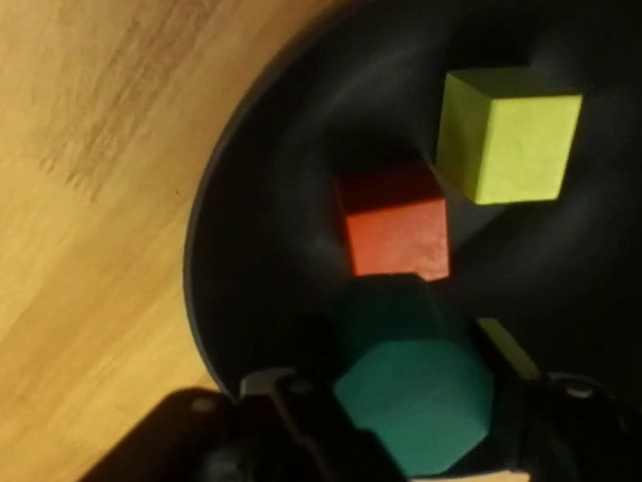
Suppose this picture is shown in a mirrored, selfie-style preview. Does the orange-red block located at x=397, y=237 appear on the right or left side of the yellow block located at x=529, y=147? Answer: right
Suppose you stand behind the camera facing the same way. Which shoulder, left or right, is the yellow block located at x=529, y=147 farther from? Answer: left
